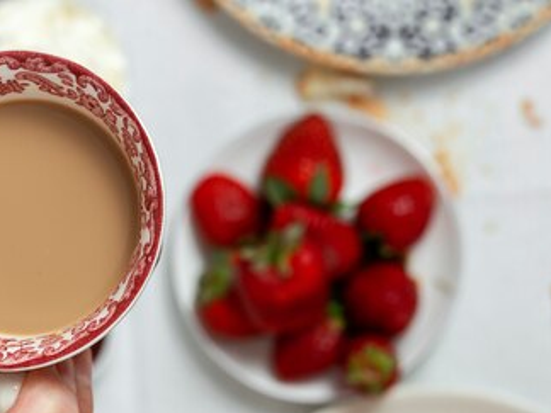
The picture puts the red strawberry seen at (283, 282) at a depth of 719 mm.
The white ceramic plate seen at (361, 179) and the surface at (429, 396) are 104 mm apart.
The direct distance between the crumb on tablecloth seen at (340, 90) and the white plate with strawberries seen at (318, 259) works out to 94 mm.
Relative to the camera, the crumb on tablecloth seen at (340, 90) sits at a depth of 778 mm.
